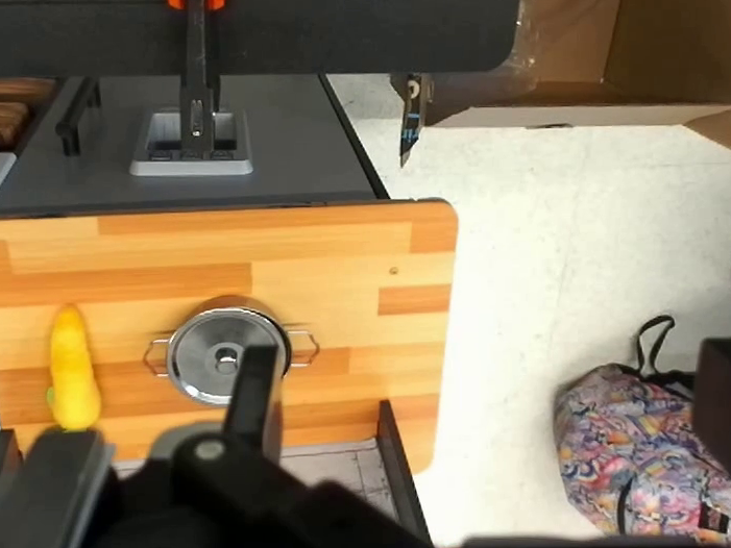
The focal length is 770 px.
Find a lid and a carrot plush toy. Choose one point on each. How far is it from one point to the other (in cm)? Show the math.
Lid: pixel (205, 353), depth ≈ 62.7 cm
Carrot plush toy: pixel (72, 362), depth ≈ 61.0 cm
Gap in the image plane ≈ 10.3 cm
Depth gap = 62.7 − 61.0 = 1.7 cm
Total distance = √(gap in the image plane² + depth gap²) = √(10.3² + 1.7²) = 10.4 cm
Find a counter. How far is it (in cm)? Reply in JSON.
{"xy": [331, 252], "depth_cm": 63.0}
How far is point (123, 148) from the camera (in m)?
0.73
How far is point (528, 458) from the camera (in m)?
1.53
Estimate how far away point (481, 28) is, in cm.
41.0
